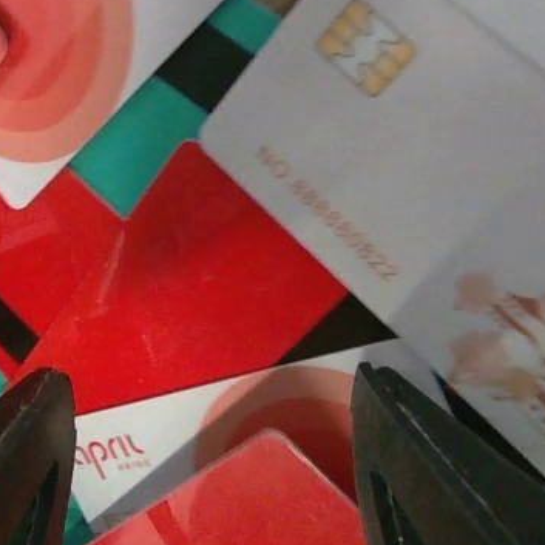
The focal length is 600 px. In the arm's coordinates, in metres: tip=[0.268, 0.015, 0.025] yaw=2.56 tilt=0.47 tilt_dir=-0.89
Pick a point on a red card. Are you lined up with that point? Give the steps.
Red card: pixel (207, 280)
Going straight down, the gripper lands at: (238, 371)
Gap right in the picture ≈ -0.006 m
Gap up in the picture ≈ 0.015 m
Picture right, in the arm's axes = (cos(yaw), sin(yaw)) = (cos(2.56), sin(2.56)) = (-0.836, 0.549)
Picture up, in the arm's axes = (-sin(yaw), cos(yaw)) = (-0.549, -0.836)
Move = gap right · picture right + gap up · picture up = -0.006 · (-0.836, 0.549) + 0.015 · (-0.549, -0.836) = (-0.003, -0.016) m
New position = tip + move = (0.268, 0.015) + (-0.003, -0.016) = (0.265, -0.001) m
Distance to move = √((-0.003)² + (-0.016)²) = 0.016 m
Lined up (within 0.02 m)? 0.016 < 0.02, so yes
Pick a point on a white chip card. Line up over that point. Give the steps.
White chip card: pixel (439, 172)
Going straight down, the gripper lands at: (238, 371)
Gap right in the picture ≈ 0.028 m
Gap up in the picture ≈ 0.039 m
Picture right, in the arm's axes = (cos(yaw), sin(yaw)) = (cos(2.56), sin(2.56)) = (-0.836, 0.549)
Picture up, in the arm's axes = (-sin(yaw), cos(yaw)) = (-0.549, -0.836)
Move = gap right · picture right + gap up · picture up = 0.028 · (-0.836, 0.549) + 0.039 · (-0.549, -0.836) = (-0.045, -0.017) m
New position = tip + move = (0.268, 0.015) + (-0.045, -0.017) = (0.223, -0.002) m
Distance to move = √((-0.045)² + (-0.017)²) = 0.048 m
Lined up before the move (within 0.02 m)? 0.048 ≥ 0.02, so no
